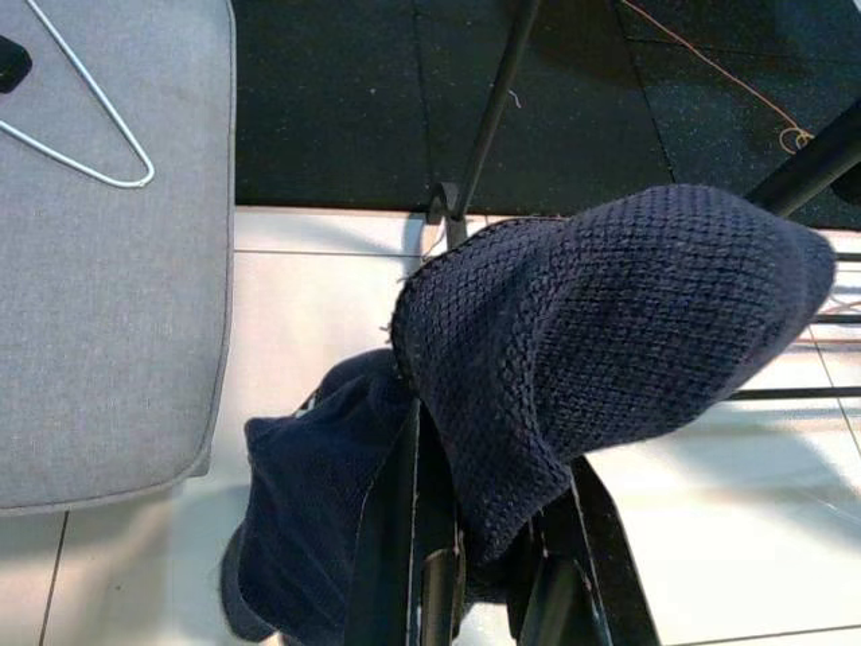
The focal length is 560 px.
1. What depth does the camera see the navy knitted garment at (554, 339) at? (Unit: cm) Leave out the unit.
6.3
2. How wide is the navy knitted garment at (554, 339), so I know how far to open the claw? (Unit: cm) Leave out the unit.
4.6
